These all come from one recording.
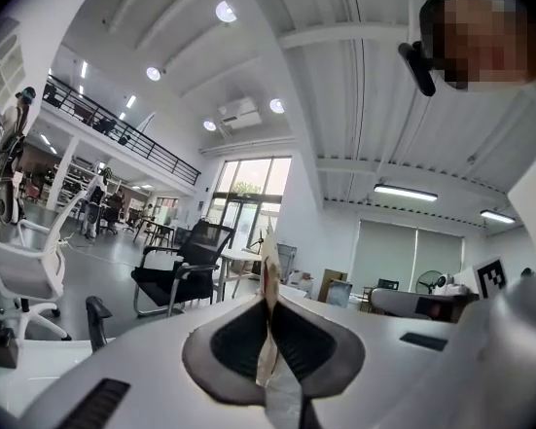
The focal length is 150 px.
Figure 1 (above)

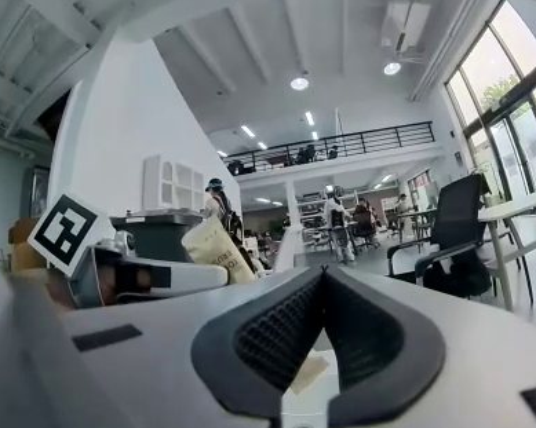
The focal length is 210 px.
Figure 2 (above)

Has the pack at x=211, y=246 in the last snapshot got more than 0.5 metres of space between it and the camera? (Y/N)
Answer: N
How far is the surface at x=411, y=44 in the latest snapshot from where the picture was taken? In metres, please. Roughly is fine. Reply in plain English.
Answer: That's 3.4 metres.
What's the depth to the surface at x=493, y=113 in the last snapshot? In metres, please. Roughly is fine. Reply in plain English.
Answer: 2.5 metres or so.
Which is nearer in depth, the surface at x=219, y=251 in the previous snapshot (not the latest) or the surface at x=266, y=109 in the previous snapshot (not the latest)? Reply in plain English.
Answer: The surface at x=219, y=251 in the previous snapshot (not the latest), by the look of it.
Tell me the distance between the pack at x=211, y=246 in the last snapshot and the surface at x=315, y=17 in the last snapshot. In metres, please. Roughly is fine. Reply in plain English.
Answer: That's roughly 6.0 metres.
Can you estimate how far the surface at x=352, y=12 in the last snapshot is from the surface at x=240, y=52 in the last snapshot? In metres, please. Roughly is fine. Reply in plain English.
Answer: Roughly 3.3 metres in a straight line.
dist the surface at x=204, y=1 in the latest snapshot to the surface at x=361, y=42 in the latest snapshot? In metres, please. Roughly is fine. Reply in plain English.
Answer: It comes to 5.4 metres.
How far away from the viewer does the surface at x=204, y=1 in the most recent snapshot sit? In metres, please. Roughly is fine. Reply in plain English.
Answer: 1.0 metres or so.
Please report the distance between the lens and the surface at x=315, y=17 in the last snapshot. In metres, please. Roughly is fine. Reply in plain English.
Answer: Depth: 3.6 metres.
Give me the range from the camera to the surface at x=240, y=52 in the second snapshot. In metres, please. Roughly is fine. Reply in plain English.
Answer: Depth: 5.0 metres.
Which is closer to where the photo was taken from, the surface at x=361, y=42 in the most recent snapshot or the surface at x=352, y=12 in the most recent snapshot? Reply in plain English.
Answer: It looks like the surface at x=352, y=12 in the most recent snapshot is nearer.
